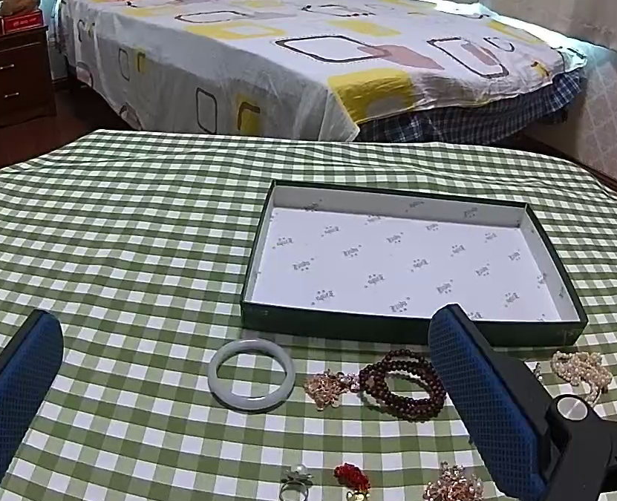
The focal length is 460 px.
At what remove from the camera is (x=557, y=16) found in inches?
56.83

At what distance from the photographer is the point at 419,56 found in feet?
3.322

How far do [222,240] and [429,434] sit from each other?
0.297 m

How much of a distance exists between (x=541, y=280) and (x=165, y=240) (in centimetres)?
42.5

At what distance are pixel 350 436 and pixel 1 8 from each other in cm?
231.8

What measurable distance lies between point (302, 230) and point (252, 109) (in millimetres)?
491

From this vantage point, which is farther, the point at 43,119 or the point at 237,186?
the point at 43,119

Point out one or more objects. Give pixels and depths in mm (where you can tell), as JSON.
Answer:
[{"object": "silver ring", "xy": [295, 485]}, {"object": "pale jade bangle", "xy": [250, 374]}, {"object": "bed", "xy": [301, 62], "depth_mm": 834}, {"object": "dark bead bracelet", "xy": [405, 385]}, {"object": "round table", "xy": [108, 255], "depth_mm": 454}, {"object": "shallow dark-green tray", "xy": [405, 326], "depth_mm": 377}]

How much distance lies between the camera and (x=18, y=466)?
0.255 metres

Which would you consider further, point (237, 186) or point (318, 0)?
point (318, 0)

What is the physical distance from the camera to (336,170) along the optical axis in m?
0.633

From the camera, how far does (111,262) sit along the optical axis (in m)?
0.445

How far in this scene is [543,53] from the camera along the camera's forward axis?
4.600 feet

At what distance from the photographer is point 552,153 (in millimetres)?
1823

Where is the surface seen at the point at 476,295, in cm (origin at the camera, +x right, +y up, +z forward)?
(17.4, -5.0, 44.9)

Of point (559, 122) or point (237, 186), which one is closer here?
point (237, 186)

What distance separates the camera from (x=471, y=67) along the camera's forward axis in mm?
1121

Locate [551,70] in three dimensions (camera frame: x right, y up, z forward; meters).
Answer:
(0.883, 0.591, 1.359)
